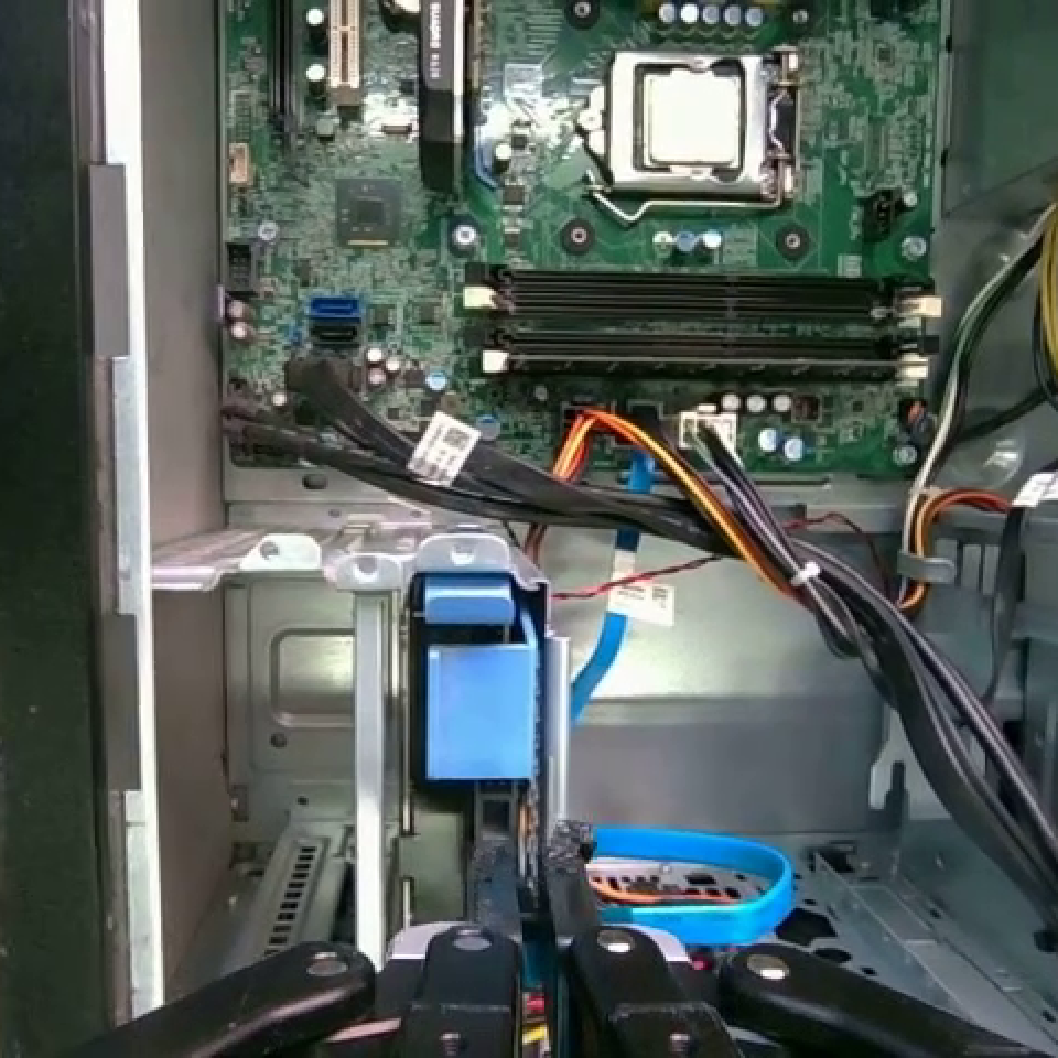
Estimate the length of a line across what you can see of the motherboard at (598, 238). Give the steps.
True size ≈ 24.1 cm
Opposite edges: (225, 238), (929, 238)
Apparent size = 929 − 225 = 704 px
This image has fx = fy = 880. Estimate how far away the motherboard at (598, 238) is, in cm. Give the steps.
Distance from the camera = focal length × true size / apparent size = 880 × 24.1 / 704 = 30.1 cm
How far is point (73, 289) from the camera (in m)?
0.141
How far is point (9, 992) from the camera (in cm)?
15.0
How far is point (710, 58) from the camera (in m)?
0.290
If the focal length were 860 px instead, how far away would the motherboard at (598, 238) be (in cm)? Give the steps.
Distance from the camera = focal length × true size / apparent size = 860 × 24.1 / 704 = 29.4 cm
